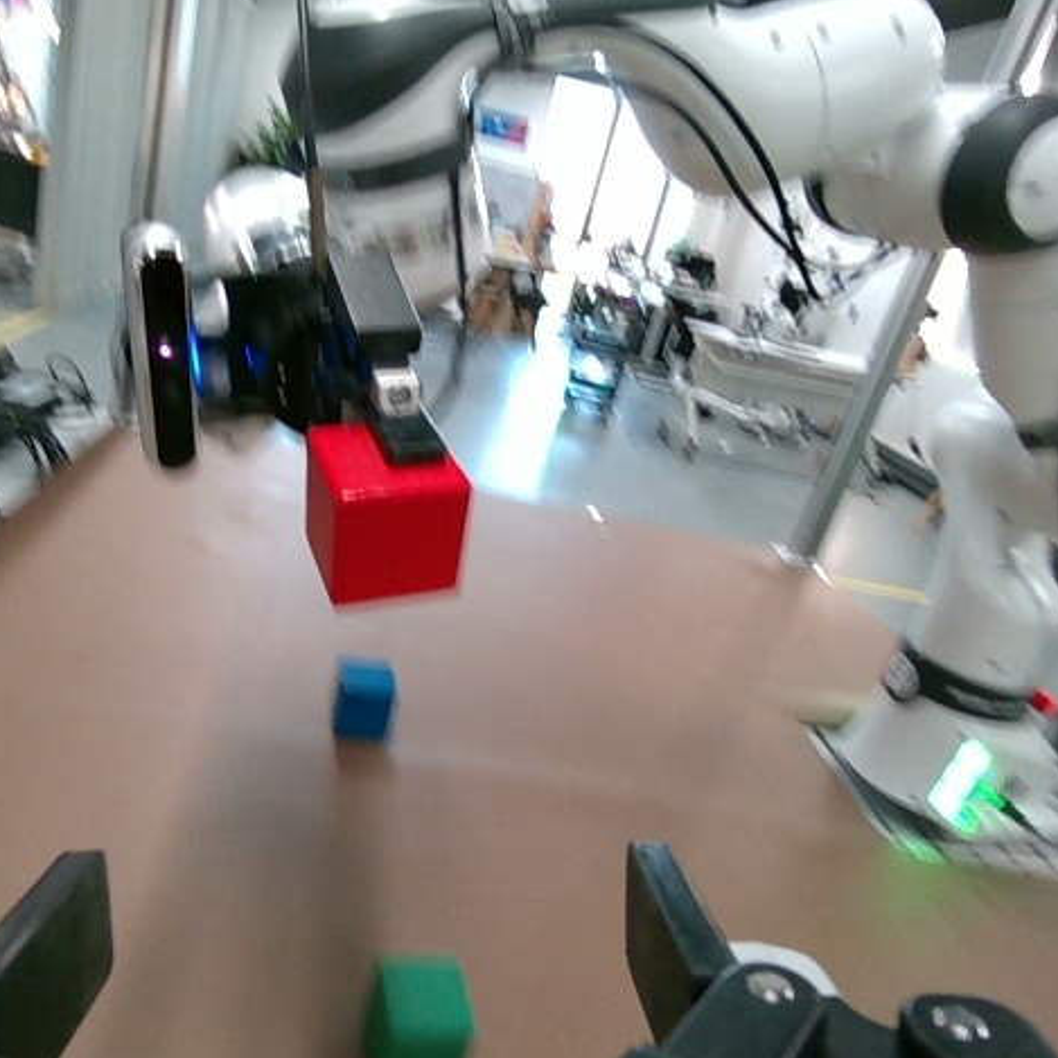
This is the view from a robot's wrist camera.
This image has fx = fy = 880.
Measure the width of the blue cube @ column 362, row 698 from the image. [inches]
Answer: About 2.0 in, judging by the image.
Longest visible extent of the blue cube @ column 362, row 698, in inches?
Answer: Around 3.0 in, longest side.
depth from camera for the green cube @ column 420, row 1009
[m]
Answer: 0.479 m.
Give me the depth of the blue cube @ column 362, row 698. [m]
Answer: The blue cube @ column 362, row 698 sits about 0.767 m away.
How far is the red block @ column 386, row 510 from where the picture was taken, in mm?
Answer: Estimated at 289 mm.
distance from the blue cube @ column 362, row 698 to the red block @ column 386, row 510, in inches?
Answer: 19.8 in or so.
